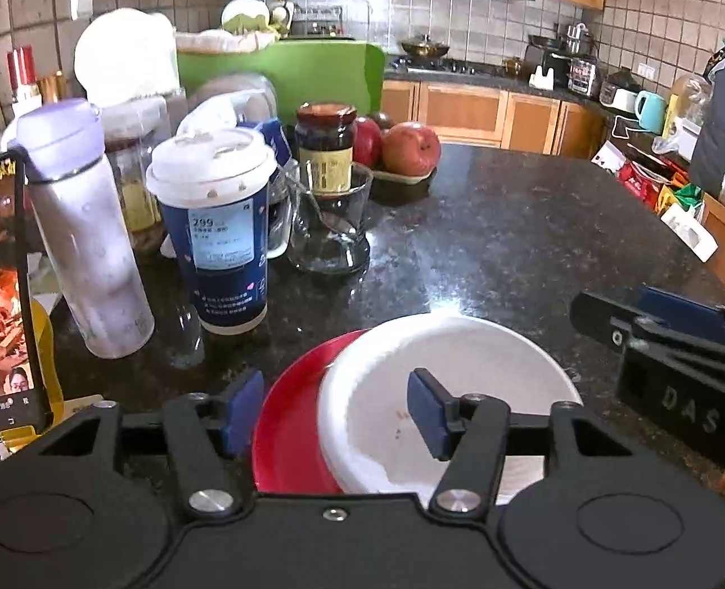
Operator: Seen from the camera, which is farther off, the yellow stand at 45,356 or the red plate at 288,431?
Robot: I think the red plate.
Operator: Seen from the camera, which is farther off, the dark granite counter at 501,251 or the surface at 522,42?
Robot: I think the surface at 522,42.
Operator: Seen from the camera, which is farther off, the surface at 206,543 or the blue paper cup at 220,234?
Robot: I think the blue paper cup at 220,234.
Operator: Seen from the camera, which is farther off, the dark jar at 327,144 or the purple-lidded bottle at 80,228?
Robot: I think the dark jar.
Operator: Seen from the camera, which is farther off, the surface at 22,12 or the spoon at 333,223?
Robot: I think the surface at 22,12.
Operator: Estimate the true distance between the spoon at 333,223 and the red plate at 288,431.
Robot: roughly 21.3 cm
